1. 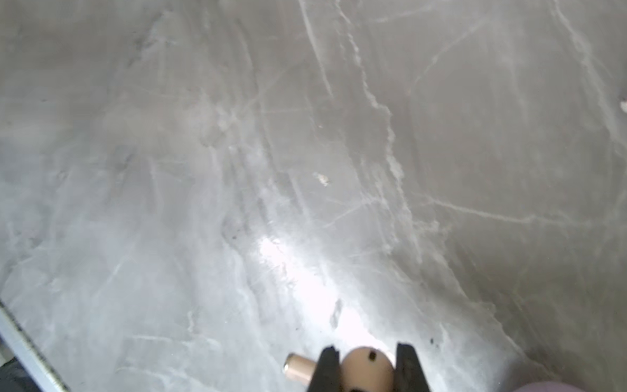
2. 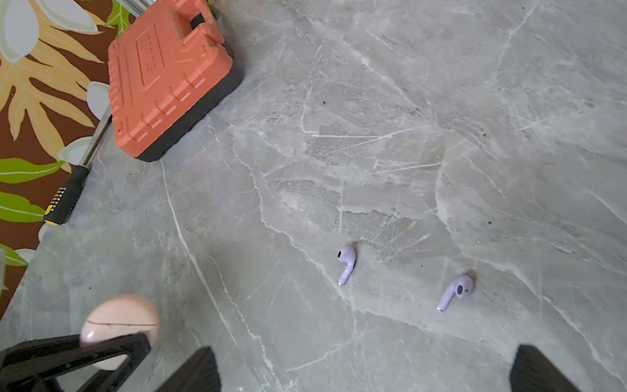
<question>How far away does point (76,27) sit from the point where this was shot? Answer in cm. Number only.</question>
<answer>72.3</answer>
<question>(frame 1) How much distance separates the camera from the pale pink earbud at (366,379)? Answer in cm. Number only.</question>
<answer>9.2</answer>
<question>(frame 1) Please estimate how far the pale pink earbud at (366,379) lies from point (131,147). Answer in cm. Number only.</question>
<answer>16.7</answer>
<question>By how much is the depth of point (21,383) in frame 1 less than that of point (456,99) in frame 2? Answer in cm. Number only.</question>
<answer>9.2</answer>
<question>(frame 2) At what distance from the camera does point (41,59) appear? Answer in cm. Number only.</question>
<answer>68.2</answer>
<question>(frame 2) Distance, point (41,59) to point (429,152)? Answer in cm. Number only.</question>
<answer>71.5</answer>
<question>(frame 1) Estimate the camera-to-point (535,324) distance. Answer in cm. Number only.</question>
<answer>13.7</answer>
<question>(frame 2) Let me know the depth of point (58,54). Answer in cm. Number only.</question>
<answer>70.3</answer>
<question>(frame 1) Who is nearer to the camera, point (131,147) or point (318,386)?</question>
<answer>point (318,386)</answer>
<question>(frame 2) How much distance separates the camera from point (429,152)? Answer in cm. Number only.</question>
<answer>31.5</answer>
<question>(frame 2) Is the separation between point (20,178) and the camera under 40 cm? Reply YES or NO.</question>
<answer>NO</answer>
